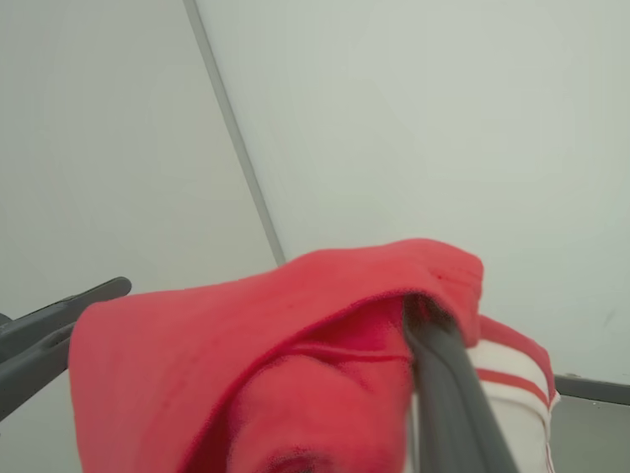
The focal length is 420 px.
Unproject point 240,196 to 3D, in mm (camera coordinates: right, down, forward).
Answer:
(-176, -94, 1043)

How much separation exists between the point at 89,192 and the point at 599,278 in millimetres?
889

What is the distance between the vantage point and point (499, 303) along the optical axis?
0.76 meters

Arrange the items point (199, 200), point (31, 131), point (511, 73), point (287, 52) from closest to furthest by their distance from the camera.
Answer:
point (511, 73), point (31, 131), point (287, 52), point (199, 200)

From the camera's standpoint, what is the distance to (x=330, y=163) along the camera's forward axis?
876 millimetres

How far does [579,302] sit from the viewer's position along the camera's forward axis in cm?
66.3

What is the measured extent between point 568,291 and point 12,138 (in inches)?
37.05

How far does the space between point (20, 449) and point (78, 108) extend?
0.56 metres

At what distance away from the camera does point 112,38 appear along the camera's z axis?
82.4cm

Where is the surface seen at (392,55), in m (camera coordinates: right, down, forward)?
(0.134, -0.309, 0.712)

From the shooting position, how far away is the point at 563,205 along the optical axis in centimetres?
62.6

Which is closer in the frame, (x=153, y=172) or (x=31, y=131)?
(x=31, y=131)

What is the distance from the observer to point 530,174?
642 mm

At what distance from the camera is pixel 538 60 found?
22.79 inches

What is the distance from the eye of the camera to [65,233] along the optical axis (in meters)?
0.75

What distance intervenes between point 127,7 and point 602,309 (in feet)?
3.35

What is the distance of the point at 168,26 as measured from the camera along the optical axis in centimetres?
91.2

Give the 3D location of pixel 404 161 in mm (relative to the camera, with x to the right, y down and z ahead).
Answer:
(168, -140, 772)

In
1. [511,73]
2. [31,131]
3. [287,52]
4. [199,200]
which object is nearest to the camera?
[511,73]

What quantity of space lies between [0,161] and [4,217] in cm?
8.5

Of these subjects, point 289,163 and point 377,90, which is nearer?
point 377,90

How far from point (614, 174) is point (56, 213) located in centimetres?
89.0
